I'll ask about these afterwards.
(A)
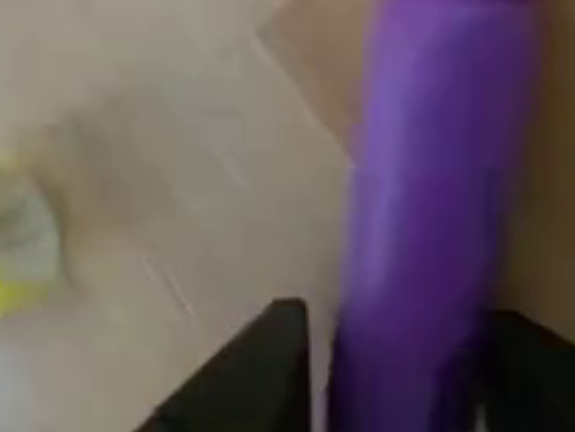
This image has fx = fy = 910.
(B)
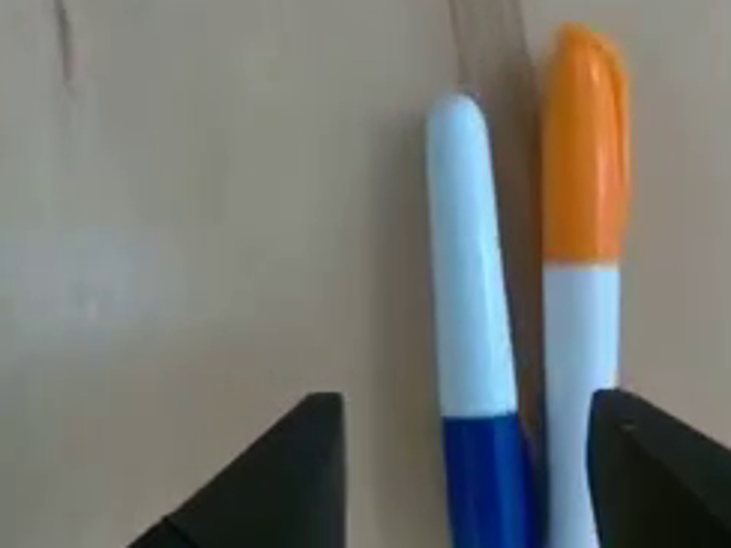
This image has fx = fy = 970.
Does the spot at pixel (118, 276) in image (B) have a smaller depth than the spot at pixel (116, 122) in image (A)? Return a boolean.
false
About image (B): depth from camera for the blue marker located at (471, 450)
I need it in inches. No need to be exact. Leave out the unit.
6
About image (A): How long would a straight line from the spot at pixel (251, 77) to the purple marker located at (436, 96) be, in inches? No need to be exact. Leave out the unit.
1
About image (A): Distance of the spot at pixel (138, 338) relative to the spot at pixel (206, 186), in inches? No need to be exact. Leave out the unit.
1
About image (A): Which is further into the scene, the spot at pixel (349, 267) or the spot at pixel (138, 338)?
spot at pixel (138, 338)
